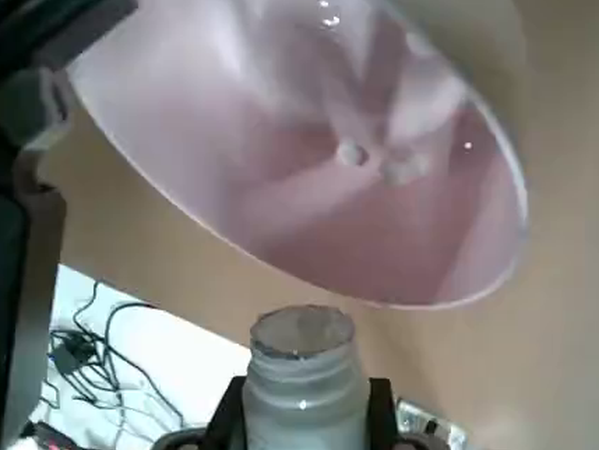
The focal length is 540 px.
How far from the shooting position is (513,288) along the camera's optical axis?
0.433 m

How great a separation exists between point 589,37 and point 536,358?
276 mm

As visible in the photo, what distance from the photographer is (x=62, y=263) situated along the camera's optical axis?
2.629ft

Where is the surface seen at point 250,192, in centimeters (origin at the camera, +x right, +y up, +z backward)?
(-2.3, 1.6, -26.7)

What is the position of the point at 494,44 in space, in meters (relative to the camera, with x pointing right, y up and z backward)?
(0.071, 0.066, -0.193)

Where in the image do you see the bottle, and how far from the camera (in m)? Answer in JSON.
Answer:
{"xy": [300, 429], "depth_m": 0.125}

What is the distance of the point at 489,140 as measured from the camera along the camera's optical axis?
232 millimetres

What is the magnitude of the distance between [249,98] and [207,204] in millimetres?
58

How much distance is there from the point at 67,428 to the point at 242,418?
1.243 meters

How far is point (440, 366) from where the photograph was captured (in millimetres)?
525

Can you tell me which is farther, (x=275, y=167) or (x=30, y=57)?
(x=275, y=167)

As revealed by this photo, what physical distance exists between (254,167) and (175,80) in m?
0.054

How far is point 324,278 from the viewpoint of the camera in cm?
25.5

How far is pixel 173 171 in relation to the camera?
0.262 m

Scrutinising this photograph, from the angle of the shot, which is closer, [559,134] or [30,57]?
[30,57]

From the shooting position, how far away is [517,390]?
0.491 meters

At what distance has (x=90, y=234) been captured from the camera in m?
0.719

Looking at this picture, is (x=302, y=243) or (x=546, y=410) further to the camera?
(x=546, y=410)
